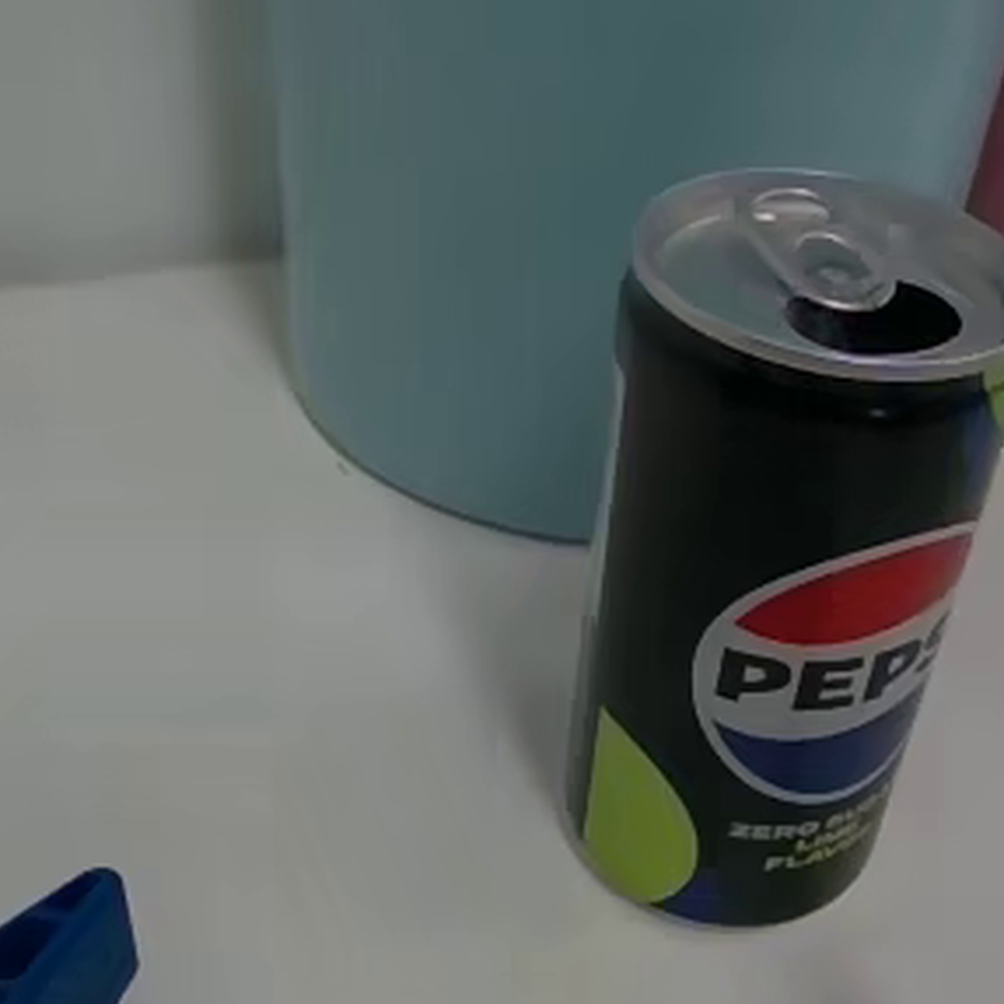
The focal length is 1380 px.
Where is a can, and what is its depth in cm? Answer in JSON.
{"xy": [806, 557], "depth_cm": 16.6}
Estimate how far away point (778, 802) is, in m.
0.193
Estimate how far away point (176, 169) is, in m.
0.347
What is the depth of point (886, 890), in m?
0.221
